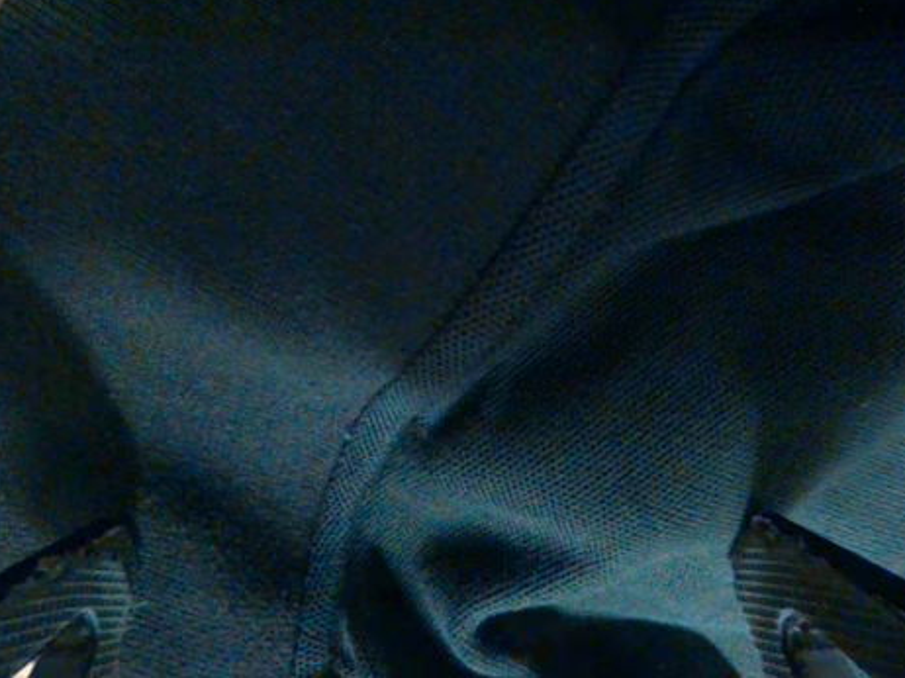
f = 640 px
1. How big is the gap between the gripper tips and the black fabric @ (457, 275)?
Distance is 42mm.
